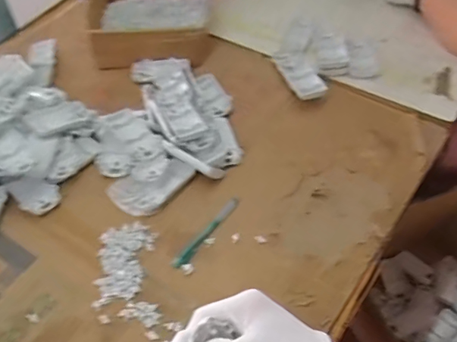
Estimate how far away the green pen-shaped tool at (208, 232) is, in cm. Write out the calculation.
Edges: (235, 198), (175, 268)
Physical span parallel to the image plane ≈ 12.1 cm
Apparent span = √((235 − 175)² + (268 − 198)²) = 92 px
Focal length ≈ 460 px
Depth = focal length × physical span / apparent span = 460 × 12.1 / 92 = 60.5 cm
